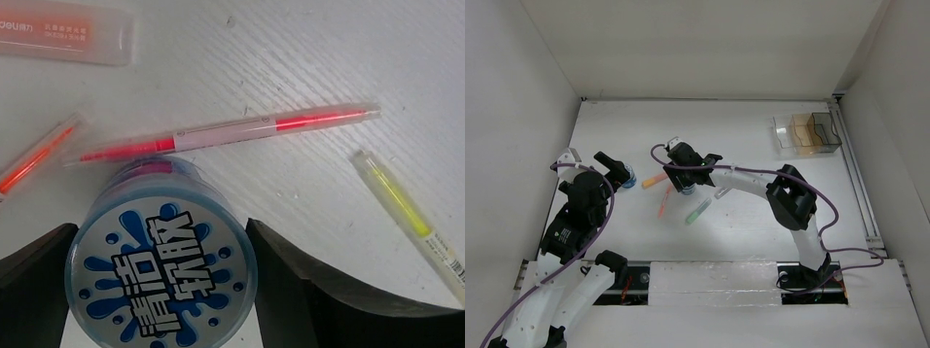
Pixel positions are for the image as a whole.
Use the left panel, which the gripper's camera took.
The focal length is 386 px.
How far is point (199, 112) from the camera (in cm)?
18.3
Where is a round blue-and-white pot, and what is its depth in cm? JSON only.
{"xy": [159, 280], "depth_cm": 12.2}
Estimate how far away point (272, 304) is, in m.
0.108
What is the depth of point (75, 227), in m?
0.140
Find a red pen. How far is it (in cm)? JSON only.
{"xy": [232, 131], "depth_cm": 18.3}
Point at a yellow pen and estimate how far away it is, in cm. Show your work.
Position in the image: (413, 226)
Edges: (408, 237), (430, 221)
Apparent span = √((430 − 408)² + (237 − 221)²) = 27 px
True span ≈ 1.4 cm
Depth = focal length × true span ÷ apparent span = 386 × 1.4 ÷ 27 = 20.0 cm
